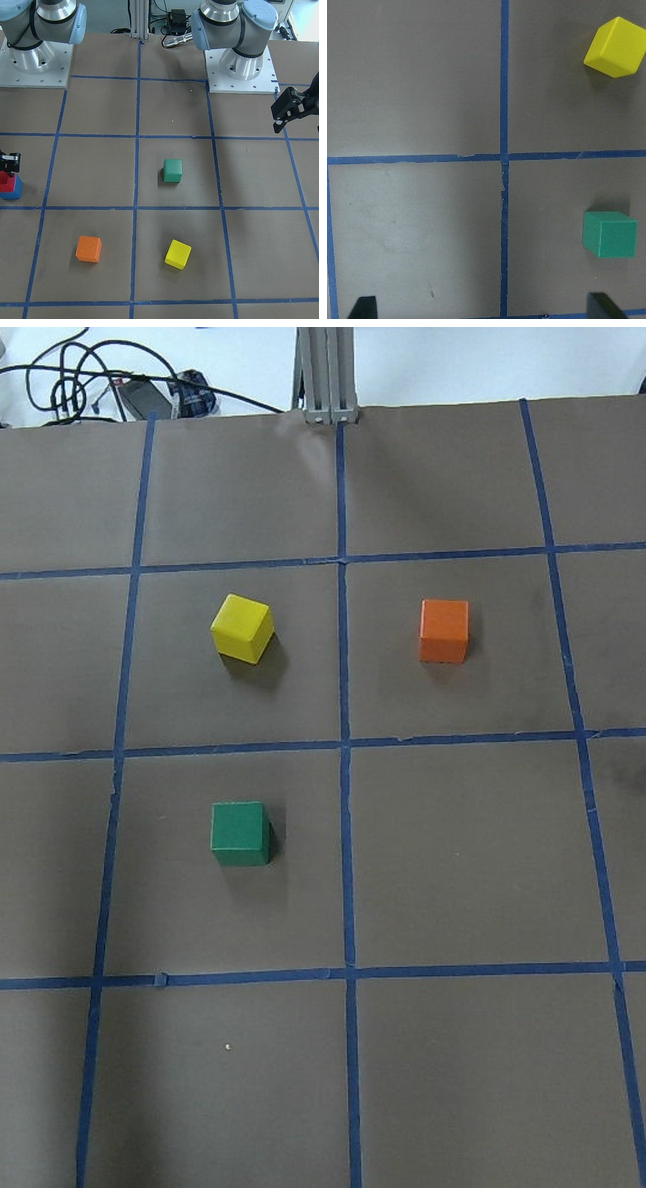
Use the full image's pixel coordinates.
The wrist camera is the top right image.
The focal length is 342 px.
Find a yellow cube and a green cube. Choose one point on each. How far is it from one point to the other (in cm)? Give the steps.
Yellow cube: at (619, 48), depth ≈ 40.1 cm
Green cube: at (610, 234), depth ≈ 43.7 cm
Offset across the image ≈ 22.4 cm
Depth offset = 43.7 - 40.1 = 3.6 cm
Straight-line distance = √(offset across the image² + depth offset²) = √(22.4² + 3.6²) = 22.7 cm
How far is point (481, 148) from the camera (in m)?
0.461
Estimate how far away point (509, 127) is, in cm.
45.8
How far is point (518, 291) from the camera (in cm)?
49.8
